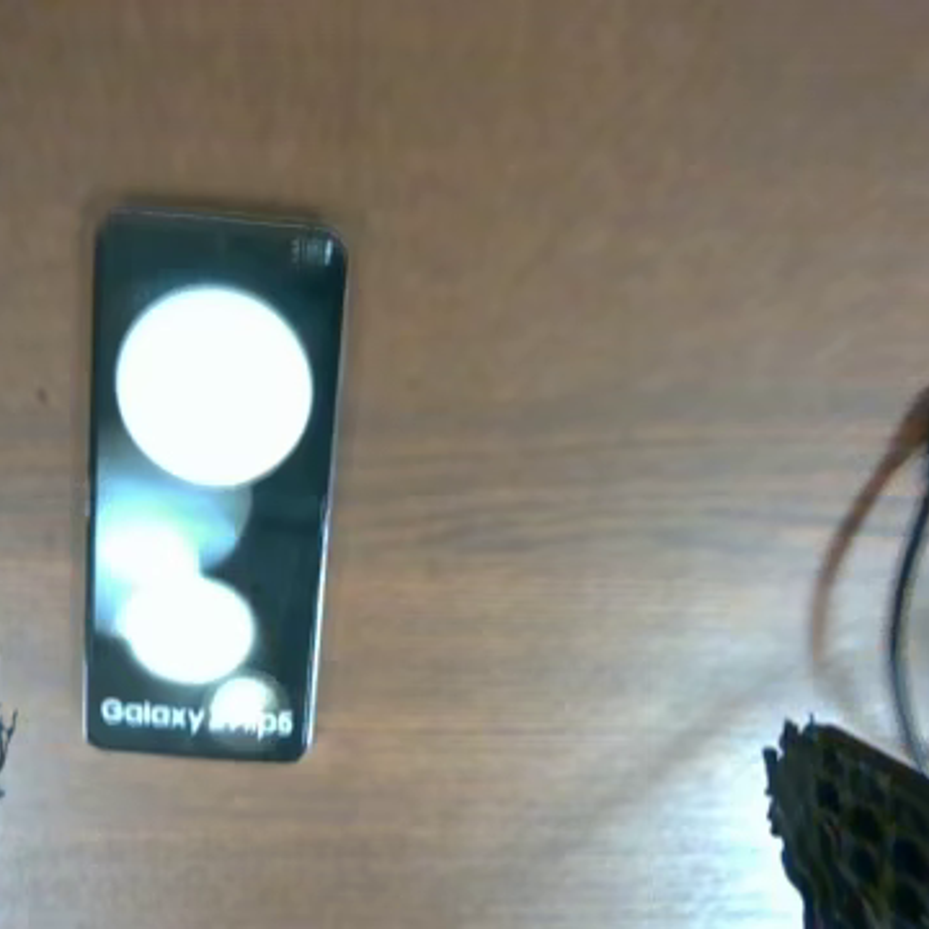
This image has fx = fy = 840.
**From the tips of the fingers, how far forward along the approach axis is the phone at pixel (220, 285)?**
about 17 cm

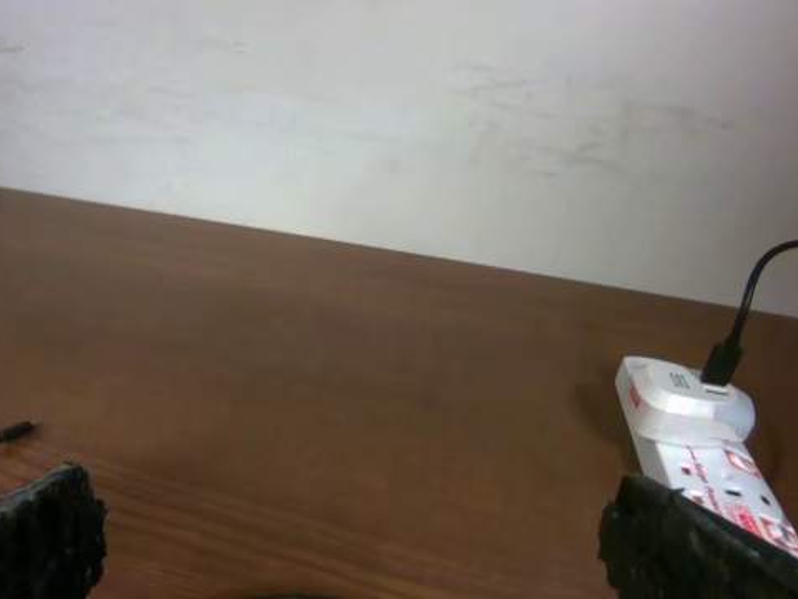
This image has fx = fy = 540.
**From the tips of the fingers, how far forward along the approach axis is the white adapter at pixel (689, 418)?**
about 20 cm

